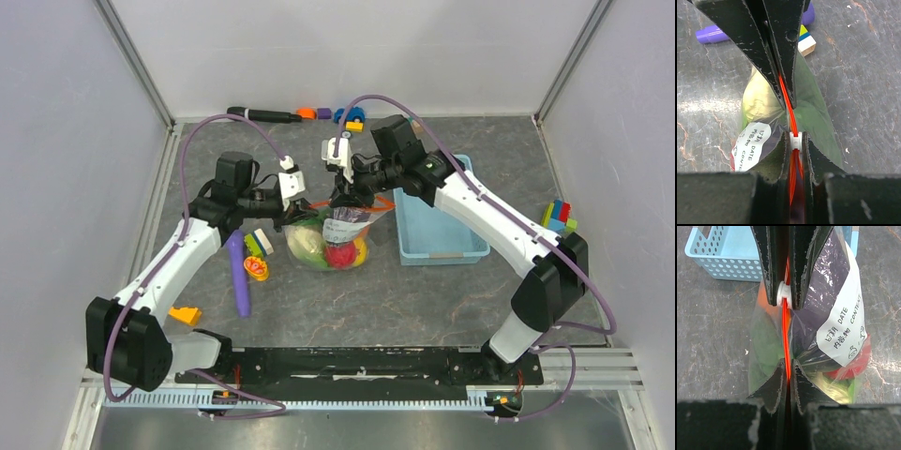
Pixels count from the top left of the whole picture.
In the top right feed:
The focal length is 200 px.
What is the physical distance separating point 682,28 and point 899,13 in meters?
0.470

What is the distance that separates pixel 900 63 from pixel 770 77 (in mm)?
377

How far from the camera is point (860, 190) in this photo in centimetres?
3.2

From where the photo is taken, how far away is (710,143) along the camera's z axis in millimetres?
379

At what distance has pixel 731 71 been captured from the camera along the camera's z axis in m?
0.405

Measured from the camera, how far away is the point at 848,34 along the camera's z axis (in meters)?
0.428

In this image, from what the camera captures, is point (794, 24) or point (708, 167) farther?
point (708, 167)

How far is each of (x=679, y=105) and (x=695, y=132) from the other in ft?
0.206

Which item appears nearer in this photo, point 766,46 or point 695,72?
point 766,46

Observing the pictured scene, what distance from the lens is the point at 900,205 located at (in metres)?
0.030

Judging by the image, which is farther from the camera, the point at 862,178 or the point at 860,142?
the point at 860,142

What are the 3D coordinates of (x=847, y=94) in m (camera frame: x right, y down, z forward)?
(0.119, -0.035, 0.403)

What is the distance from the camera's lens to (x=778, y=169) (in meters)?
0.080

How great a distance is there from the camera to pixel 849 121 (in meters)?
0.393

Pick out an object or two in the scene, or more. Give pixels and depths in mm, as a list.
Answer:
- zipper (790, 111): 154 mm

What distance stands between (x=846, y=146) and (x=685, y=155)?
299mm

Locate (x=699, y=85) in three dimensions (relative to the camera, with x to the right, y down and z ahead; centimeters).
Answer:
(-17.2, -5.2, 39.8)

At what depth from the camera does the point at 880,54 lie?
421 mm
